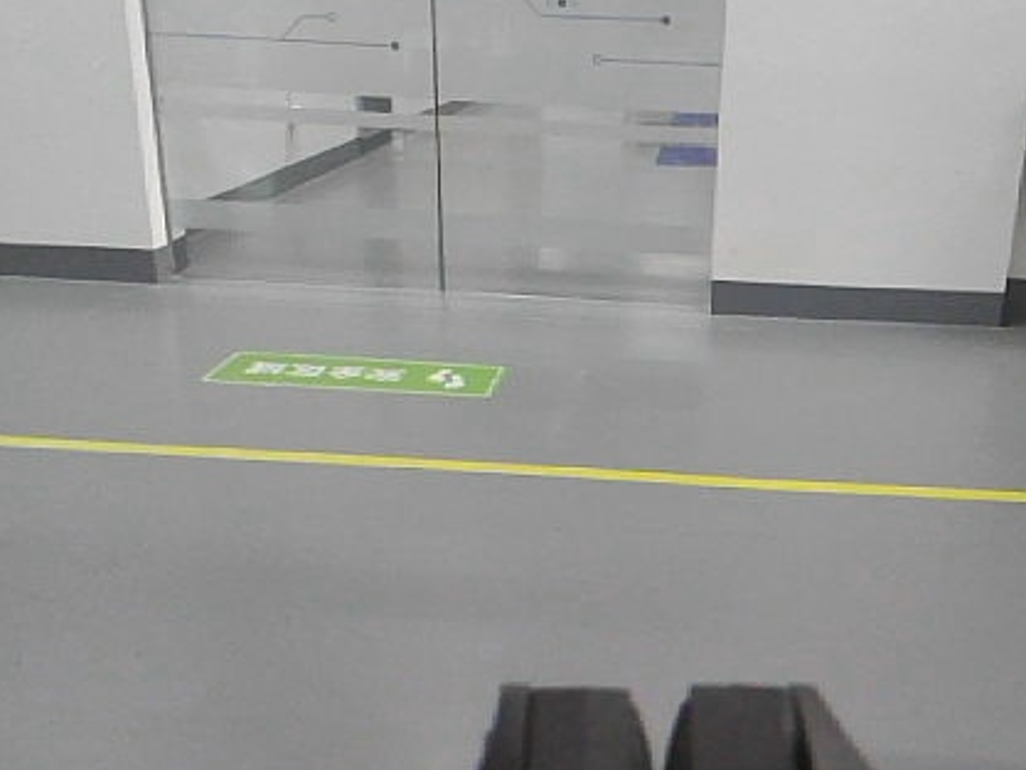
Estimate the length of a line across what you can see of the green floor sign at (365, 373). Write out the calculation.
Real size: about 75.5 cm
Endpoints: (220, 365), (498, 382)
Size in pixels = sqrt((498 - 220)^2 + (382 - 365)^2) = 279 px
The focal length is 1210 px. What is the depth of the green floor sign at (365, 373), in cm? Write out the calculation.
Depth = focal length * real size / size in pixels = 1210 * 75.5 / 279 = 327.4 cm
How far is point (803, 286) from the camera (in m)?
3.979
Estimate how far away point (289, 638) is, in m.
1.951
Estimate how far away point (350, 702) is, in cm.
179.0
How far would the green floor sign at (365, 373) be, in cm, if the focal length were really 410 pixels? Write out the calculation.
Depth = focal length * real size / size in pixels = 410 * 75.5 / 279 = 110.9 cm
